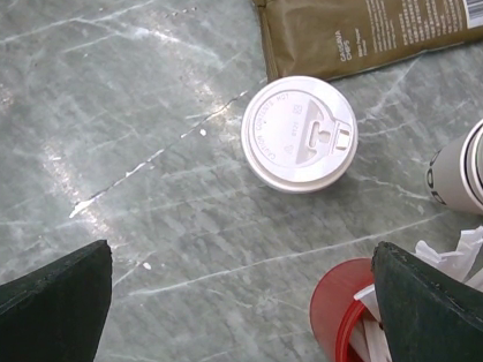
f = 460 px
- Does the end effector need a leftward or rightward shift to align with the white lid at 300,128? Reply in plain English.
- The white lid at 300,128 is positioned to the gripper's right.
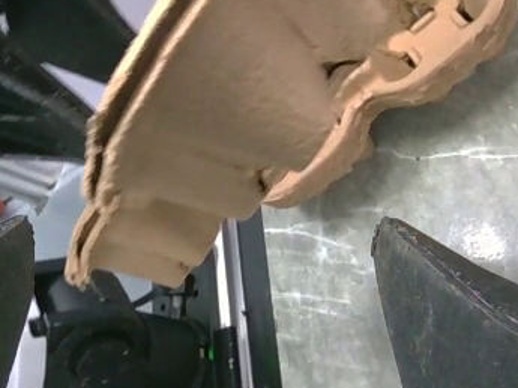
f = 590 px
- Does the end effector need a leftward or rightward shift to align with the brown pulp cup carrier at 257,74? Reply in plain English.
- The brown pulp cup carrier at 257,74 is positioned to the gripper's right.
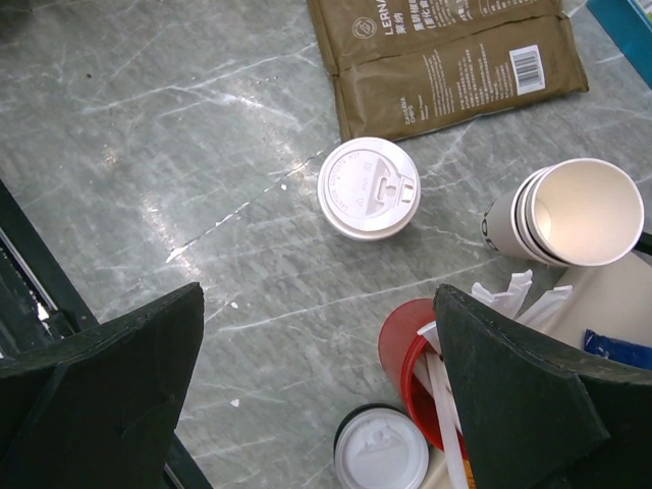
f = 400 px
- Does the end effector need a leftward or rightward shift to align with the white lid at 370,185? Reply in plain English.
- The white lid at 370,185 is positioned to the gripper's right.
